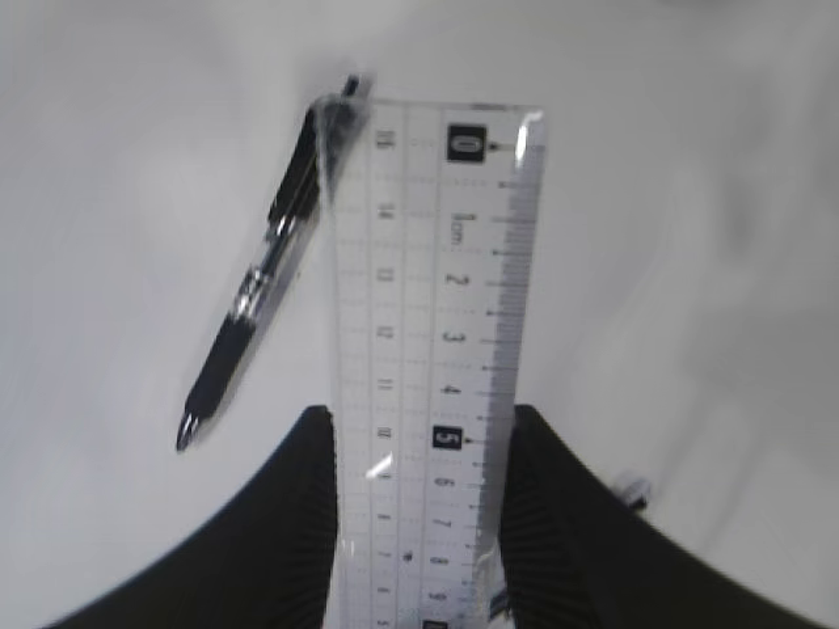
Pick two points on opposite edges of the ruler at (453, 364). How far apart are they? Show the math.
Actual span ≈ 2.9 cm
Edge pixels: (337, 364), (517, 364)
Span in pixels = 517 - 337 = 180 px
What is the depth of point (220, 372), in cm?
23.9
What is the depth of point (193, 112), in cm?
24.0
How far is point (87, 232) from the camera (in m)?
0.250
